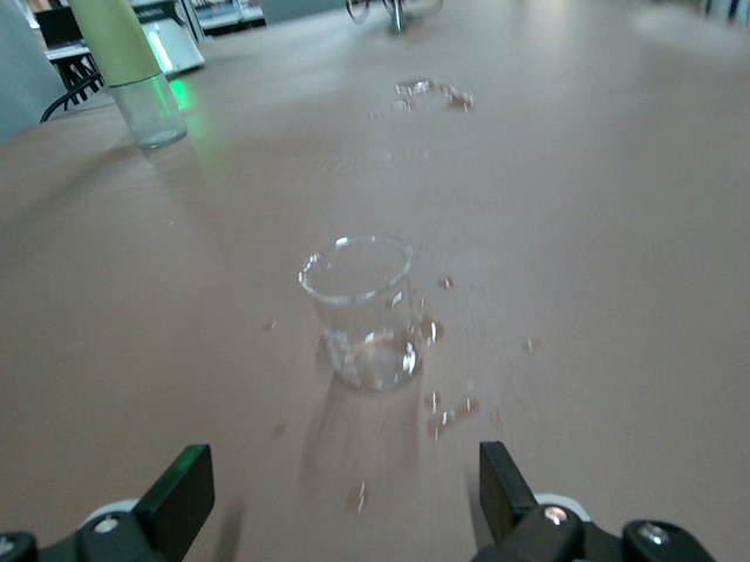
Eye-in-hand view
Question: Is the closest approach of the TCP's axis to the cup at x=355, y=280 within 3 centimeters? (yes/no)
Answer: no

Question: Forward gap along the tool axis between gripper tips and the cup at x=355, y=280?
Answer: 14.1 centimeters

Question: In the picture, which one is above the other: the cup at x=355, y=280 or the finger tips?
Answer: the cup at x=355, y=280

